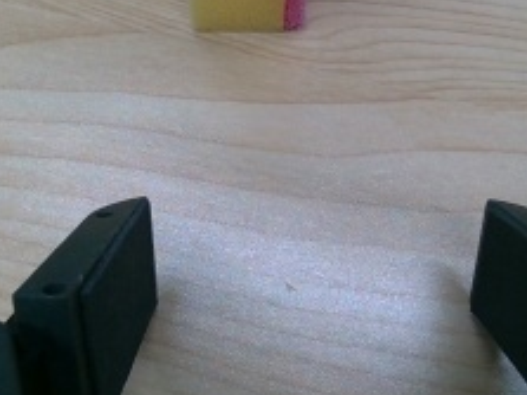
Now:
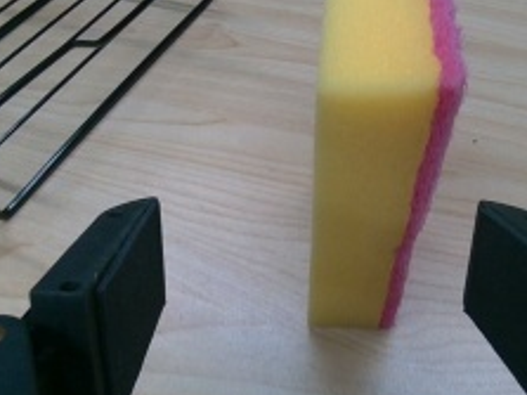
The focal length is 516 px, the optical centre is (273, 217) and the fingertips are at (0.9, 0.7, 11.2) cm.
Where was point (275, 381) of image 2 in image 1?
[149, 91]
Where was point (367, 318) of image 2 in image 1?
[266, 24]
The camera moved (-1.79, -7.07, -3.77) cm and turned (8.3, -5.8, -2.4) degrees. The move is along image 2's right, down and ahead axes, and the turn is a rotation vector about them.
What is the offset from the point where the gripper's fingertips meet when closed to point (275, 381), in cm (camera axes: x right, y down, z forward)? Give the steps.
In image 1: (149, 91)
Lens distortion: small
Corrected for the turn = (149, 91) rotated by (-8.3, 5.8, 2.4) degrees = (209, 166)
Disparity in y = 166 - 381 = -215 px
Pixels from centre = 166 - 217 = -51 px
Depth = (focal length * move down - pixels from centre * move ahead) / disparity = (516 * (-7.07) - (-51) * (-3.77)) / (-215) = (-3648.12 - 192.27) / (-215) = -3840.39 / (-215) = 17.9 cm
Right of the camera = (x - centre x) * depth / focal length = (275 - 273) * 17.9 / 516 = 0.1 cm
Down from the camera = (y - centre y) * depth / focal length = (381 - 217) * 17.9 / 516 = 5.7 cm
Offset = (right, down, depth) - fingertips = (0.1, 5.7, 17.9) - (0.9, 0.7, 11.2) = (-0.8, 5.0, 6.7) cm
Between the fingers? no
